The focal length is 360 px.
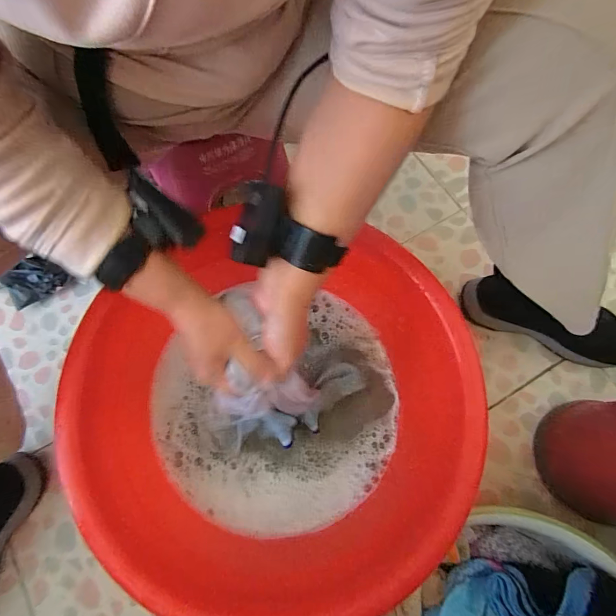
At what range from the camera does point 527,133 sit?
304mm

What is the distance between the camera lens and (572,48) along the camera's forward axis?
0.267m

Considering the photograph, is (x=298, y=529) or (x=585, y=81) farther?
(x=298, y=529)

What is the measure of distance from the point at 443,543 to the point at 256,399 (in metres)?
0.227

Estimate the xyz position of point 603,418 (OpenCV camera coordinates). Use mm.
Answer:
(355, 137, 462)

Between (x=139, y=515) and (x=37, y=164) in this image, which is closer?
(x=37, y=164)

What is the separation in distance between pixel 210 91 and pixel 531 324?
1.629ft

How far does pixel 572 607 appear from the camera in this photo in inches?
13.35

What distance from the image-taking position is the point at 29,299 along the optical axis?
544 mm

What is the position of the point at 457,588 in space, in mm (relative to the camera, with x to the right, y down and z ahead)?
(152, 293, 376)

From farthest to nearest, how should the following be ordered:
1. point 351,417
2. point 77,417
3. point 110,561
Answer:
point 351,417 → point 77,417 → point 110,561

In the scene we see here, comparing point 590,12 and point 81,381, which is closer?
point 590,12

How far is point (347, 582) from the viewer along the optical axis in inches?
14.41

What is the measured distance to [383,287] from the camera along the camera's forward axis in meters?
0.487

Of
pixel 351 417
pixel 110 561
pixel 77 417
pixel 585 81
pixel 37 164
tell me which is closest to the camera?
pixel 37 164

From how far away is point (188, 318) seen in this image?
0.320 meters

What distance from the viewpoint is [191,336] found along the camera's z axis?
12.82 inches

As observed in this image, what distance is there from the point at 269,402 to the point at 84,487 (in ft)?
0.694

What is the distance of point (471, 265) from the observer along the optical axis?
61.3cm

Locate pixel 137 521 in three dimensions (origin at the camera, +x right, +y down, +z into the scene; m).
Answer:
(-0.192, 0.238, 0.373)

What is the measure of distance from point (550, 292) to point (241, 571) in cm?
45.1

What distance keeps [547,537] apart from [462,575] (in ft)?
0.363

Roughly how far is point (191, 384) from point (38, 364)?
10.04 inches
